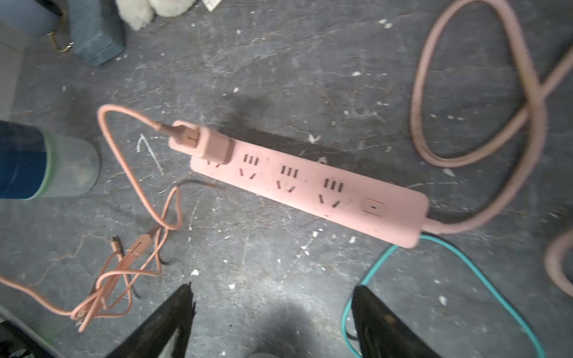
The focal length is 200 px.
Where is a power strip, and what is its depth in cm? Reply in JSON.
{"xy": [383, 209], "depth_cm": 16.7}
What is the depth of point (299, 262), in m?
0.213
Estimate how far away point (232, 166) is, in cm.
21.0
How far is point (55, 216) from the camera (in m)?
0.328
